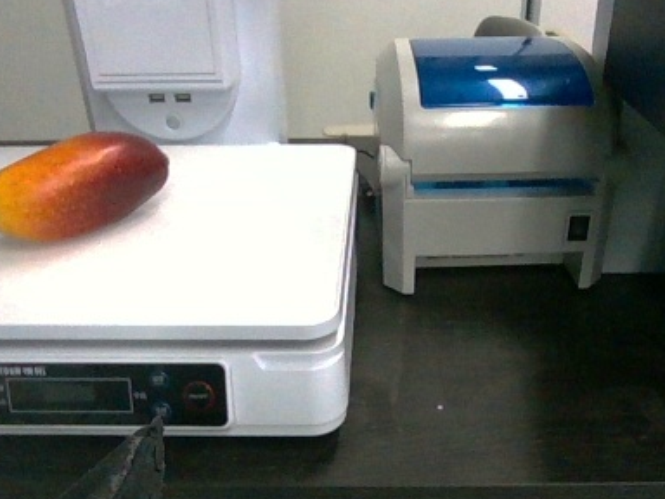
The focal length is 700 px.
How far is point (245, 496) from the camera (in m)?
0.384
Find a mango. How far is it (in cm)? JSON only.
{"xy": [89, 181], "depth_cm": 42.5}
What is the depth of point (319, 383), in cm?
37.6
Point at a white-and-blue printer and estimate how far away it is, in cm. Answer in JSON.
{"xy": [492, 123], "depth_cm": 49.0}
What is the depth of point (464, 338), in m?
0.506
